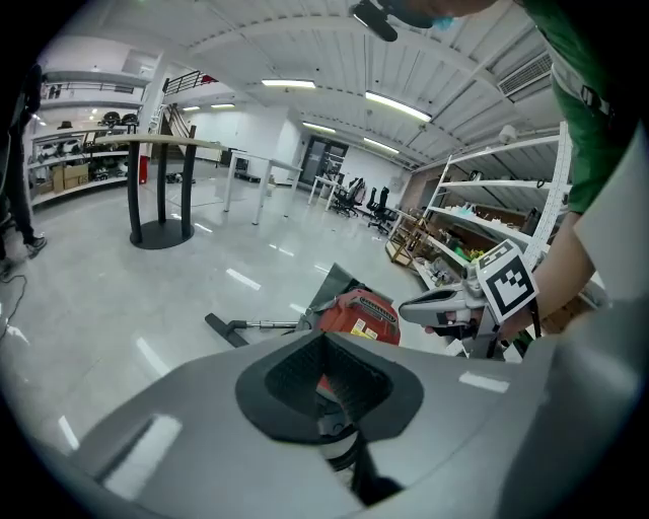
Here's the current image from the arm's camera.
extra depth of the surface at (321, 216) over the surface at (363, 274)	5.4 ft
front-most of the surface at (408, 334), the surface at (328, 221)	The surface at (408, 334)
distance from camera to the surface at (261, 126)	12.2 ft
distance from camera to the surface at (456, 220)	6.2 ft
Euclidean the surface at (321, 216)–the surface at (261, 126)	12.4 ft
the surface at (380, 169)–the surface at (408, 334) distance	19.6 ft
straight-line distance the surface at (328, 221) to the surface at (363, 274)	5.8 ft
